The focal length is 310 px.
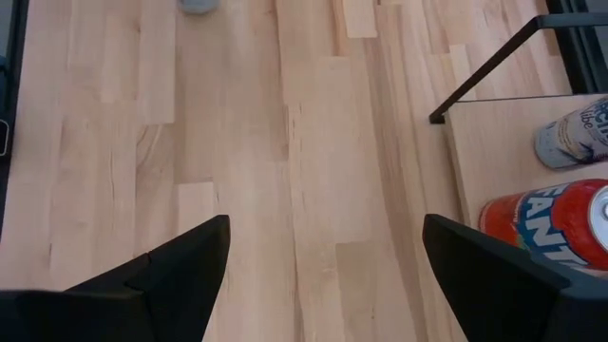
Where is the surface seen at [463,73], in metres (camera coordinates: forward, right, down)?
(0.410, 0.217, -0.133)

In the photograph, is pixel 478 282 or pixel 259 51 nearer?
pixel 478 282

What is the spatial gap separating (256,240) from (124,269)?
295 mm

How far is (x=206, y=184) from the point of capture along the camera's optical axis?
1.205 ft

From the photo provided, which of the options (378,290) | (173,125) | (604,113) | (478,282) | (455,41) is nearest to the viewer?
(478,282)

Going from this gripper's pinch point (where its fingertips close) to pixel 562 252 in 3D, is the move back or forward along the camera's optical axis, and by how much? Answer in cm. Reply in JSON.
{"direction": "forward", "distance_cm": 11.2}

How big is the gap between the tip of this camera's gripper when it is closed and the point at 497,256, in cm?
5.1

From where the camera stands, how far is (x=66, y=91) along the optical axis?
1.272ft

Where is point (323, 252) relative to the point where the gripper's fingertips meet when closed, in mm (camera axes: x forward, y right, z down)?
(246, 14, 73)

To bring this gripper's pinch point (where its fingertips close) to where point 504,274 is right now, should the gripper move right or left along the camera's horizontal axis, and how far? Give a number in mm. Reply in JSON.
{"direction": "right", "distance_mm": 36}

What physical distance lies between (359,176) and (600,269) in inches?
8.76

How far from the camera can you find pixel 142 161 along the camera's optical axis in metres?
0.371

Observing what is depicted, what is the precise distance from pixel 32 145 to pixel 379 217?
0.429m

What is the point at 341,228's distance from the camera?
0.361 metres

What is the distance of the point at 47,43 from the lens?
1.319 ft

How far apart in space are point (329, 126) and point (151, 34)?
0.269 meters

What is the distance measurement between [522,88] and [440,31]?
13.3 cm

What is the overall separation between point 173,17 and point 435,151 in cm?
39.1

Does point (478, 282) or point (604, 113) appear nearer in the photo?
point (478, 282)

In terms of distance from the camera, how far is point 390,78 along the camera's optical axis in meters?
0.406

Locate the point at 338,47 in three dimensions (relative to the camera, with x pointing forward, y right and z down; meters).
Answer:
(0.413, 0.050, -0.169)

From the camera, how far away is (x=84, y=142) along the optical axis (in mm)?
374

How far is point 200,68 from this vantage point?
400 mm

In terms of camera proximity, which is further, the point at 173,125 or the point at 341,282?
the point at 173,125

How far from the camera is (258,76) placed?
40.0 centimetres

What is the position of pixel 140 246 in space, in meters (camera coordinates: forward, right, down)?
(0.349, -0.185, 0.085)

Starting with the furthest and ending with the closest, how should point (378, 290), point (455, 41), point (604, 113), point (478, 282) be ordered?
point (455, 41) > point (378, 290) > point (604, 113) > point (478, 282)
